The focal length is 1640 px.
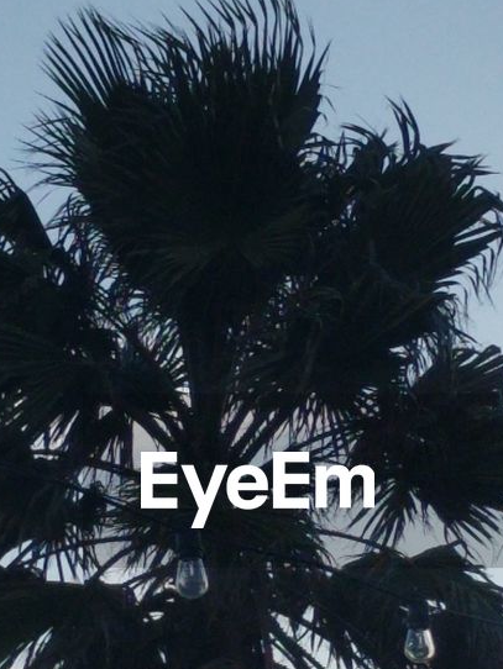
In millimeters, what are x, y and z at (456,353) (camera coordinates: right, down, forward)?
(1385, 130, 11064)

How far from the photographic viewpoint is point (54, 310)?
36.1ft

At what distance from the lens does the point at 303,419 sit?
1106cm

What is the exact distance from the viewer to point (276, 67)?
10.8 meters

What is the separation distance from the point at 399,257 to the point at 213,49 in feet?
6.07

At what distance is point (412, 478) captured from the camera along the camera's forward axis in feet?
36.7

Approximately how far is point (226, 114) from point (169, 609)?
3203mm

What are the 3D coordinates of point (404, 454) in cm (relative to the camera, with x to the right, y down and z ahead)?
(104, 82, 1110)

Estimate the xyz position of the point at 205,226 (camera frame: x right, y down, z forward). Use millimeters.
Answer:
(-289, -681, 10463)

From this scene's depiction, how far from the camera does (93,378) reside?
10.6 m

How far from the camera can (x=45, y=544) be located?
10607mm

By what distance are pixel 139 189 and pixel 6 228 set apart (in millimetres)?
1480

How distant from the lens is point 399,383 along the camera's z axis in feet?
36.2

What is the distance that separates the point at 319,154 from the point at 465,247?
3.87 feet

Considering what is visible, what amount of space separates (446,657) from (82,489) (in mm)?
2955

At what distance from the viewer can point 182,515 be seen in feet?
33.8

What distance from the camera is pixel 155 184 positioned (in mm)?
10410

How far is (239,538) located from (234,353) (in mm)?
1439
